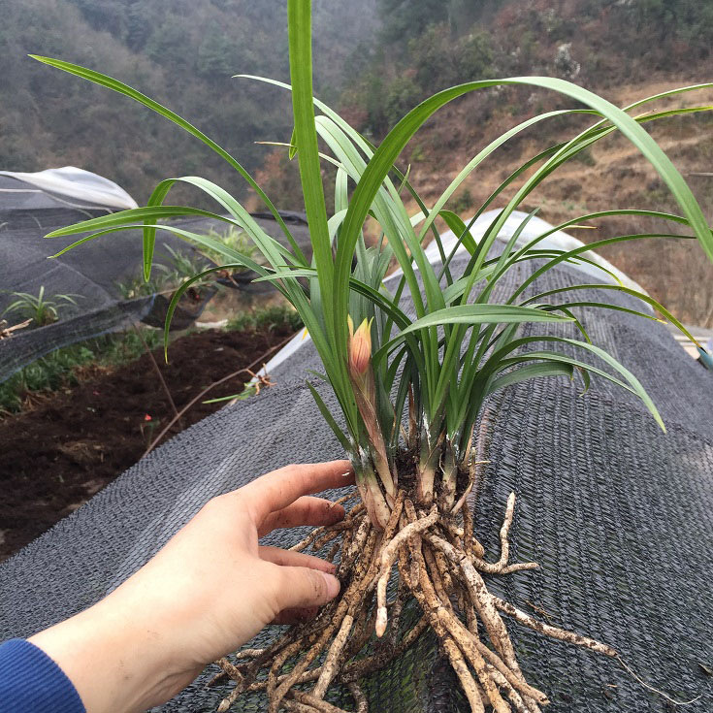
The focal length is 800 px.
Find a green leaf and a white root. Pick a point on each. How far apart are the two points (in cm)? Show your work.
Green leaf: at (173, 118), depth: about 55.7 cm
White root: at (389, 564), depth: about 56.9 cm
Difference across the image: about 34.6 cm
Depth difference = 56.9 - 55.7 = 1.2 cm
Distance = sqrt(difference across the image^2 + depth difference^2) = sqrt(34.6^2 + 1.2^2) = 34.6 cm
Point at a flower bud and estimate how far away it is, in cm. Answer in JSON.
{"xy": [360, 347], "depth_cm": 56.7}
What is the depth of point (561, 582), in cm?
67.0
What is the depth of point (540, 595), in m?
0.651
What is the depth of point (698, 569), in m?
0.774
